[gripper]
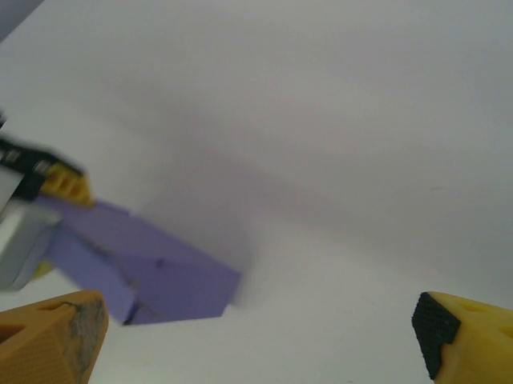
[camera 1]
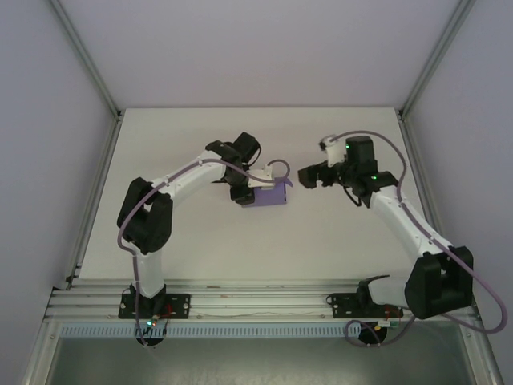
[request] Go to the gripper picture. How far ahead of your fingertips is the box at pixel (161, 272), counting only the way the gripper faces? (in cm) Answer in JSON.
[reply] {"estimate_cm": 7.2}
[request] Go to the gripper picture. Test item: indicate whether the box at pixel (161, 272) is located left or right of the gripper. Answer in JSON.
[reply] {"estimate": "left"}
